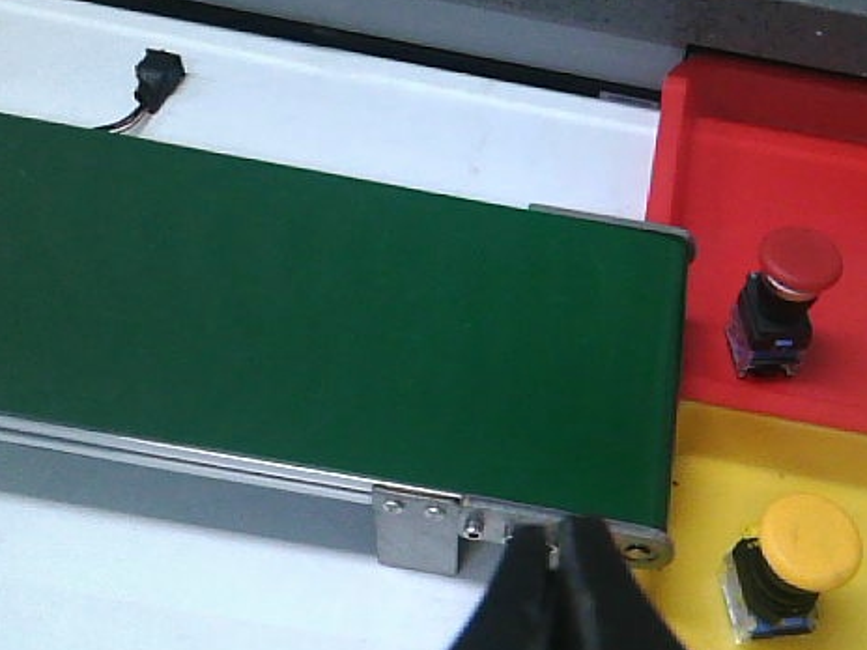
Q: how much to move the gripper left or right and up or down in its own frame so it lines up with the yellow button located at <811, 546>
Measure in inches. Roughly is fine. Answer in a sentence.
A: The gripper should go 3 inches right and 5 inches down.
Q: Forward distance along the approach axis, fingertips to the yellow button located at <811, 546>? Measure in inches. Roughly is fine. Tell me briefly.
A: 7 inches more.
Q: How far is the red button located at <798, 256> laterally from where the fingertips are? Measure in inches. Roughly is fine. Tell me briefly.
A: 4 inches right, roughly.
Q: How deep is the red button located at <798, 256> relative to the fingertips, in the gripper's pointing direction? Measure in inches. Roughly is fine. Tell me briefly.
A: Roughly 12 inches ahead of the tips.
